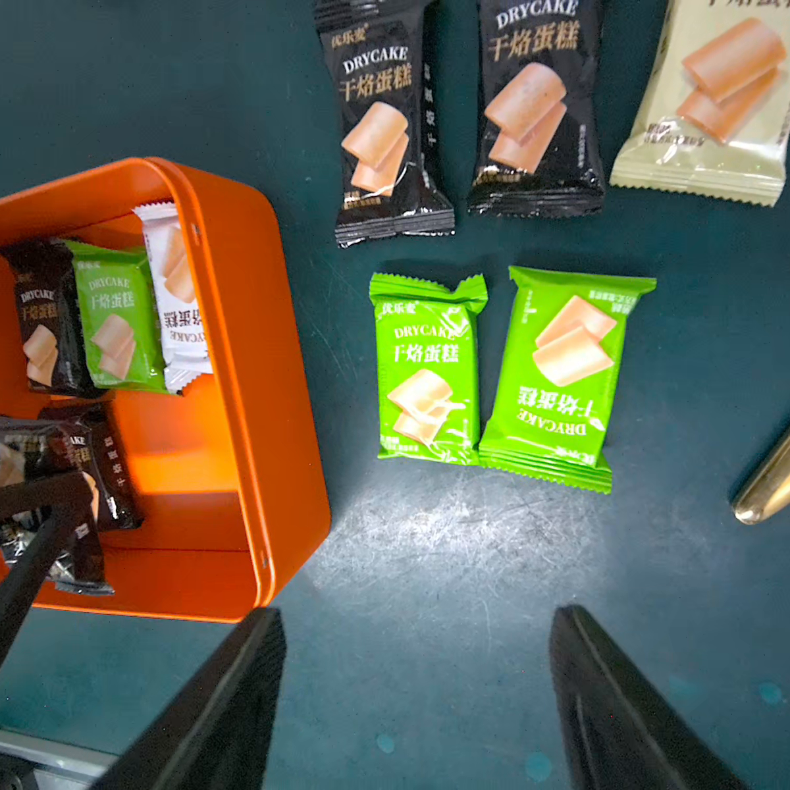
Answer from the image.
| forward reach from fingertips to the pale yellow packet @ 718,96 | 11.1 centimeters |
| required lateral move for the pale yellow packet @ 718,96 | Right |
